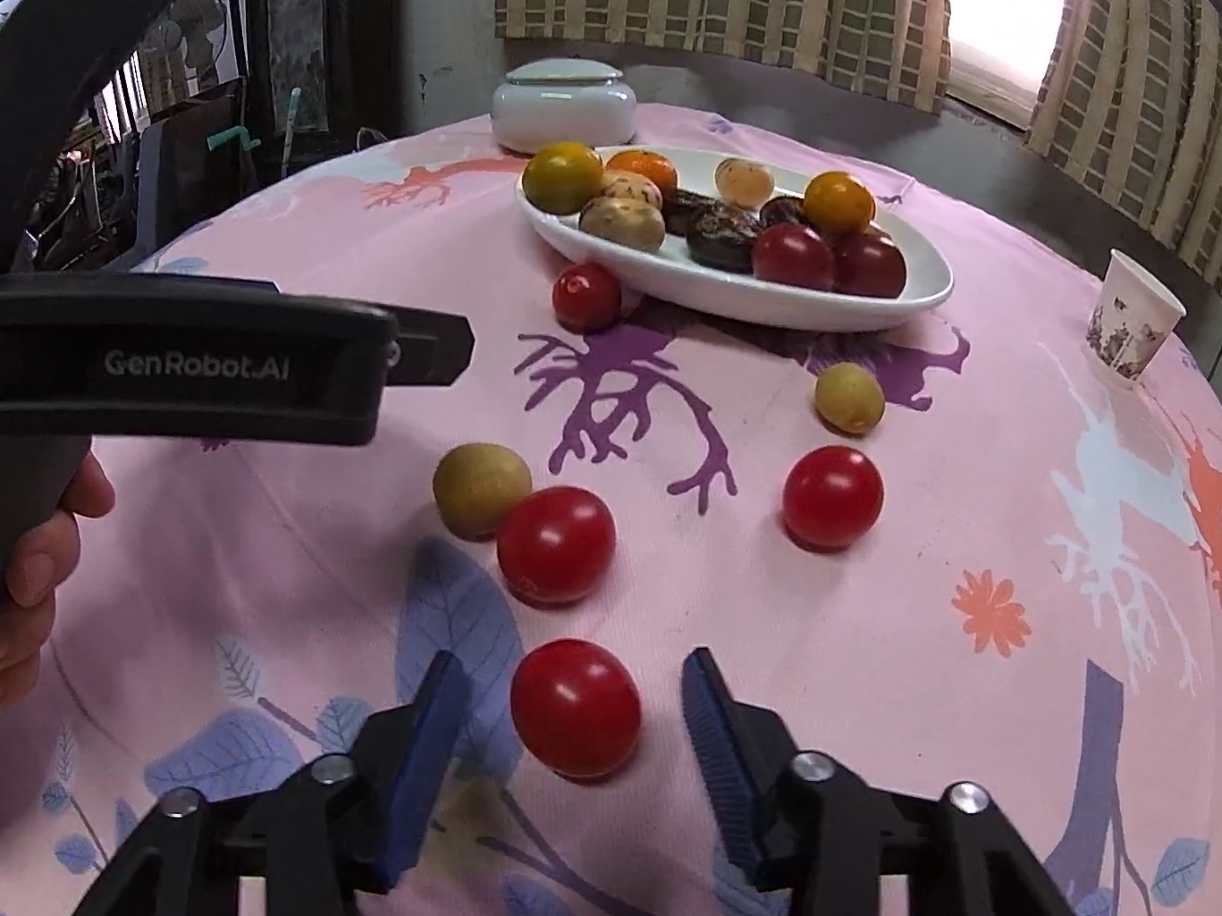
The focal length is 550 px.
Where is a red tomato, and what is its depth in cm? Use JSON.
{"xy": [574, 706], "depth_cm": 10.6}
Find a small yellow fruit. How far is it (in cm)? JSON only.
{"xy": [847, 399], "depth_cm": 17.7}
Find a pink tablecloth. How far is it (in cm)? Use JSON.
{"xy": [894, 618], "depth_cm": 14.1}
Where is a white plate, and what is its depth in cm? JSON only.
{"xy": [771, 294], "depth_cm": 18.7}
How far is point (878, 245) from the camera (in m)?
0.21
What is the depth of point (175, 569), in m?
0.15
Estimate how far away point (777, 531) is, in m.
0.16
